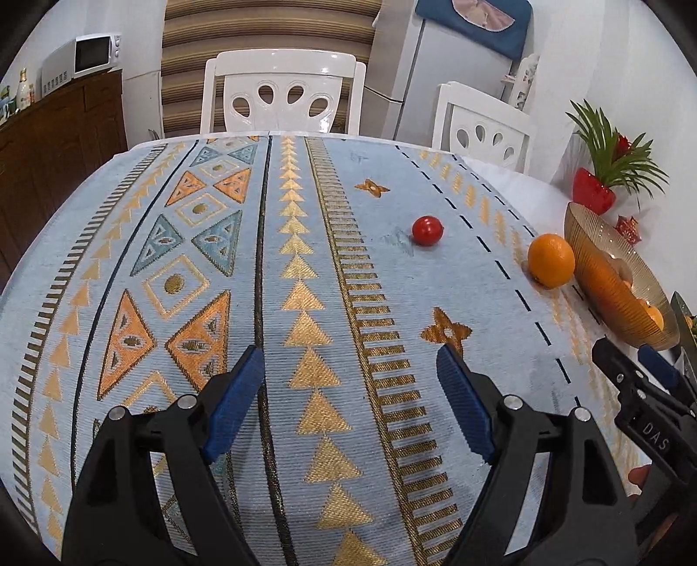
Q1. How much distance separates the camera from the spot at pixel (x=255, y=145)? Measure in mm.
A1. I'd estimate 360 millimetres.

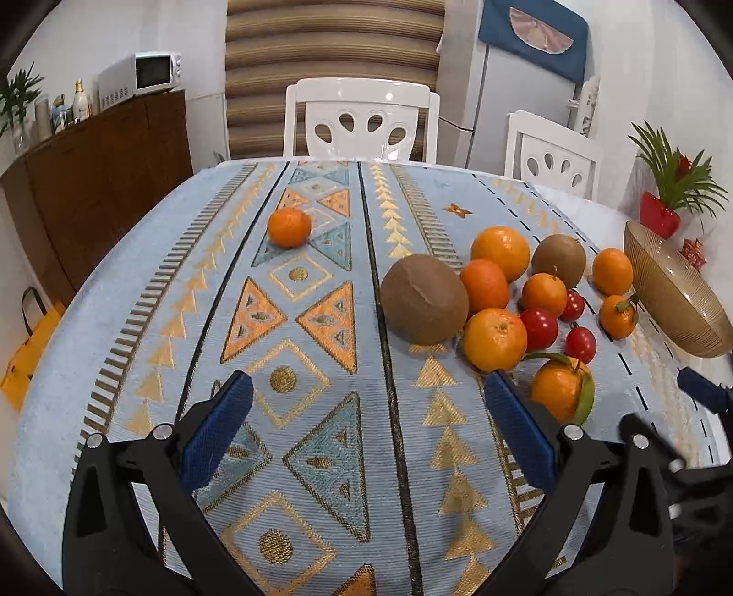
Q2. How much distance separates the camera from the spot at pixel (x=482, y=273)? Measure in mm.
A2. I'd estimate 190 millimetres.

